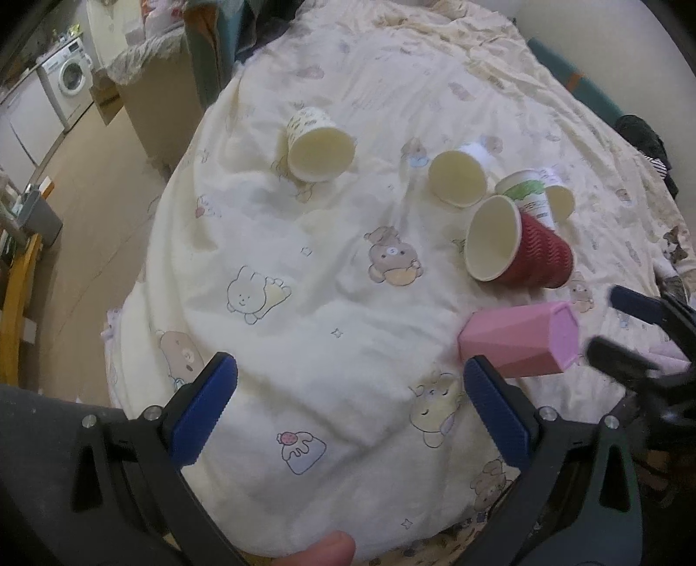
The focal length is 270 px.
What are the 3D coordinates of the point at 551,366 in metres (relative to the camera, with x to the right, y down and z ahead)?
(0.138, 0.060, 0.139)

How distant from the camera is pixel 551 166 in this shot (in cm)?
37.2

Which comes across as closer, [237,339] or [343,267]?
[237,339]

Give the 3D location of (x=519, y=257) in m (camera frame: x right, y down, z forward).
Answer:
(0.150, -0.019, 0.203)

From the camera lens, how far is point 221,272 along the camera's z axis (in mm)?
185

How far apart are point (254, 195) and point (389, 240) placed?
0.460 ft

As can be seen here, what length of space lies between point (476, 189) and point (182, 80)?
0.747m

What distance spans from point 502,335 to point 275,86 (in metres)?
0.396

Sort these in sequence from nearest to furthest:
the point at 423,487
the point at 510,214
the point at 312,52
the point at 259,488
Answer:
the point at 259,488 < the point at 423,487 < the point at 510,214 < the point at 312,52

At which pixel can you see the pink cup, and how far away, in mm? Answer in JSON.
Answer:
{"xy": [520, 342], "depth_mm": 157}

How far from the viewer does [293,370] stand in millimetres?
163

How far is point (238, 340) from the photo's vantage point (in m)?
0.170

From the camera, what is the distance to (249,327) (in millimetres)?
182

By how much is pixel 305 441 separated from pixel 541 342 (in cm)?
16.4

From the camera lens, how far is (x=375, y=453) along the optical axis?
15.9 cm

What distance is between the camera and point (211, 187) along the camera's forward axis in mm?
214

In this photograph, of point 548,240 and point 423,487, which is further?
point 548,240

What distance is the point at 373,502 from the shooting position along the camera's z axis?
13.9 centimetres
